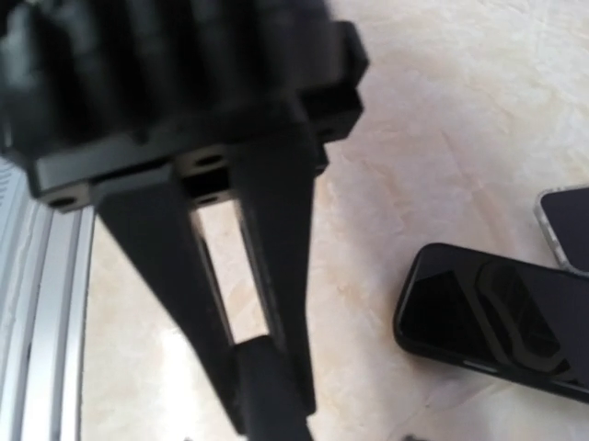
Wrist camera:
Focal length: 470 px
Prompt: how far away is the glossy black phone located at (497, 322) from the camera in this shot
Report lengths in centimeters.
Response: 24.7 centimeters

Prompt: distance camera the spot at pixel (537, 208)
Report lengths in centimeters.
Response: 29.8 centimeters

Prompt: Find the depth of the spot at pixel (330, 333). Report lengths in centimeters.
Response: 27.3 centimeters

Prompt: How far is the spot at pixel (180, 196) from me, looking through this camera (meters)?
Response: 0.109 meters

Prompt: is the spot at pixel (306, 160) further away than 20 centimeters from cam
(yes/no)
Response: No

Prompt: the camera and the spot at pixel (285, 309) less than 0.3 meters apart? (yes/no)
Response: Yes

